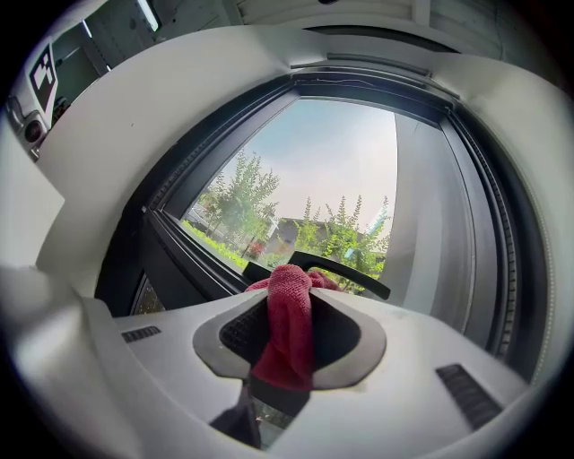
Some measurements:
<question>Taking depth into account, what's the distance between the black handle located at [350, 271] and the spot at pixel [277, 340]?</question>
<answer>The spot at pixel [277, 340] lies at a distance from the black handle located at [350, 271] of about 4.3in.</answer>
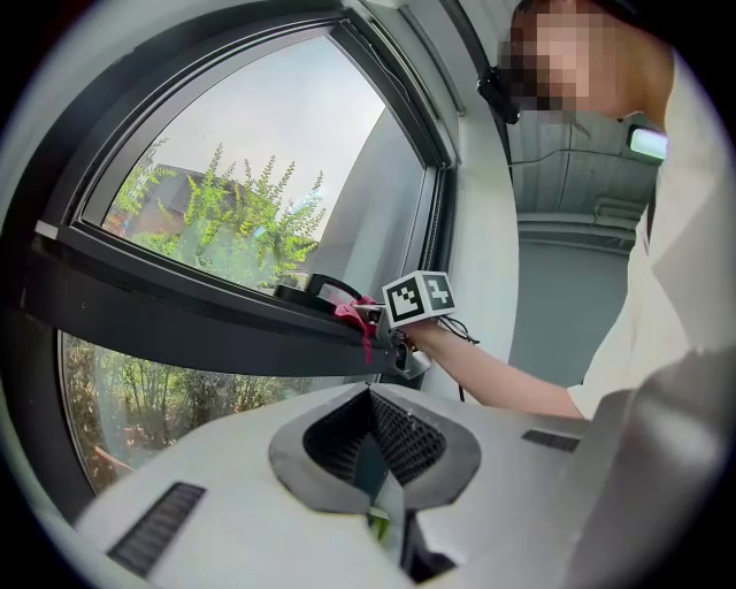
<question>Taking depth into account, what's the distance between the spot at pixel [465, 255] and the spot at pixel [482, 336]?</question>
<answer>The spot at pixel [482, 336] lies at a distance from the spot at pixel [465, 255] of about 10.5in.</answer>
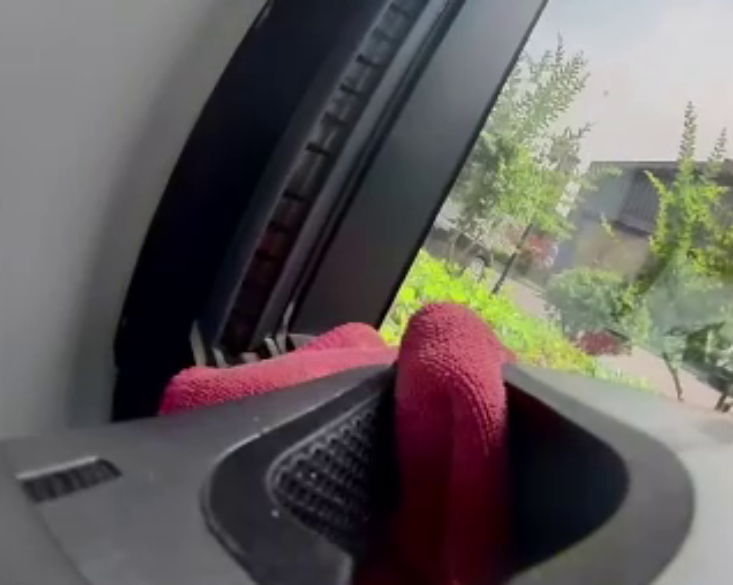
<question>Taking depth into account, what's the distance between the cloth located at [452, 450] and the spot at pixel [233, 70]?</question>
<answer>The spot at pixel [233, 70] lies at a distance from the cloth located at [452, 450] of about 6.6in.</answer>
